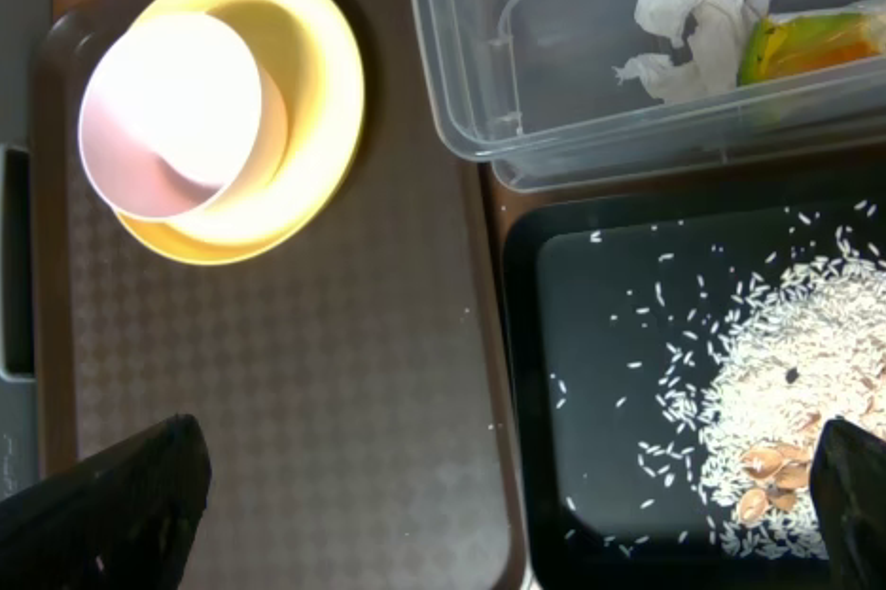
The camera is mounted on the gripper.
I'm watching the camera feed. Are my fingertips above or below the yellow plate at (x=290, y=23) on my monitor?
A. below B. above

A. below

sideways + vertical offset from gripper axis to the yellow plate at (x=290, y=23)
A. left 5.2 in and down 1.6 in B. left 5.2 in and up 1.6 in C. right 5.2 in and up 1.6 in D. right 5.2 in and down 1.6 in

B. left 5.2 in and up 1.6 in

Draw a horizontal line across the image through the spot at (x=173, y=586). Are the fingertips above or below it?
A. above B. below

A. above

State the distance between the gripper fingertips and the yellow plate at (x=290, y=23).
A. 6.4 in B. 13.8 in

B. 13.8 in

